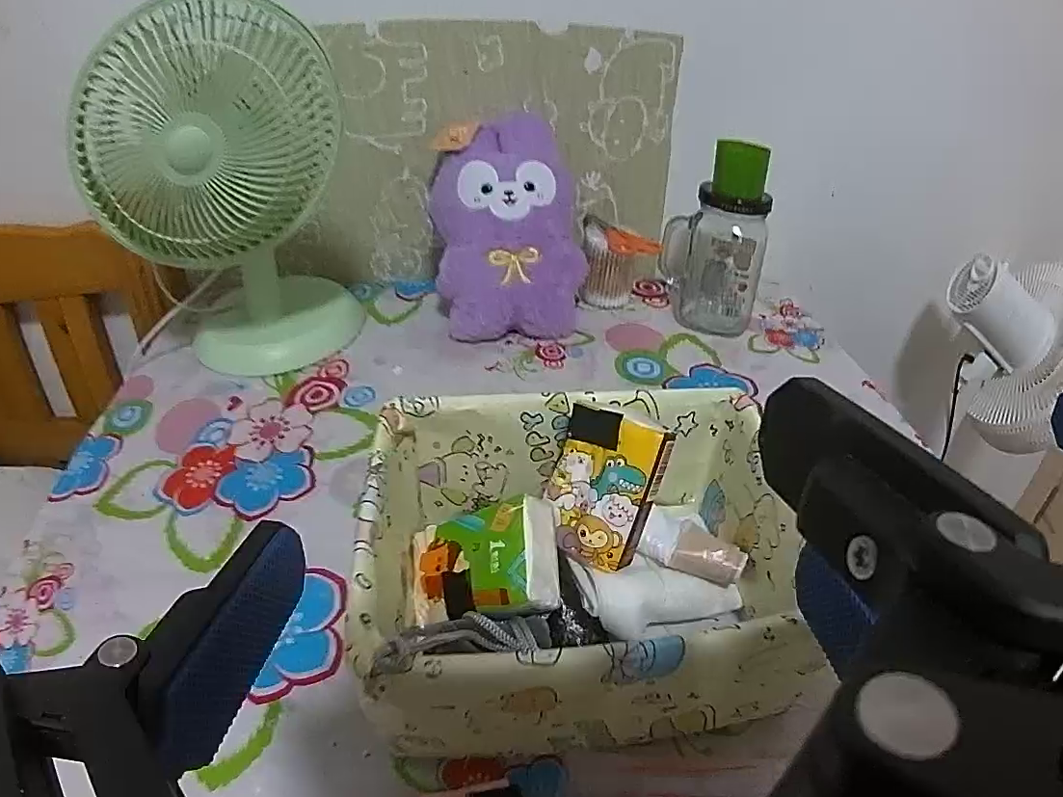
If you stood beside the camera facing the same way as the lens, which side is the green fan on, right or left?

left

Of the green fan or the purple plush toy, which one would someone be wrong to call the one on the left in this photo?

the purple plush toy

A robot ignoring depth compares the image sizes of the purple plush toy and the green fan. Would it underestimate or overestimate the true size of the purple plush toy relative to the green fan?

underestimate

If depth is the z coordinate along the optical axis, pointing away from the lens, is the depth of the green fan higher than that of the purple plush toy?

no

